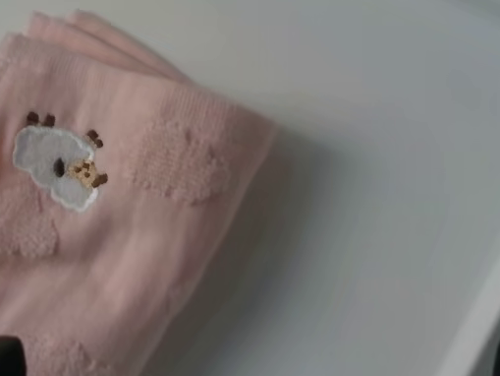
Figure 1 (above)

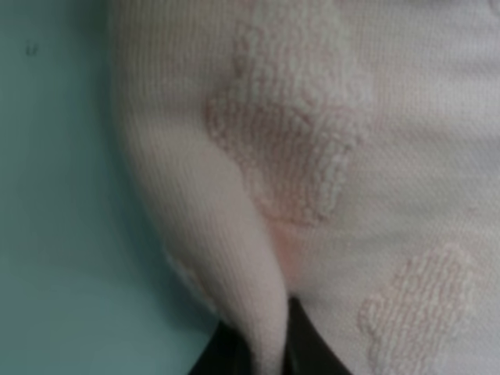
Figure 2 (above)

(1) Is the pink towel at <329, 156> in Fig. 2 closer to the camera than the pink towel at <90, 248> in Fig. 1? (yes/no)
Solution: yes
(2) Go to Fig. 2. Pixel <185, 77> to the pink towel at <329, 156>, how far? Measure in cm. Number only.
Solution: 3.2
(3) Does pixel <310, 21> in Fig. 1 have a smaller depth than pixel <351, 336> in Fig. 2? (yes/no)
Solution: no
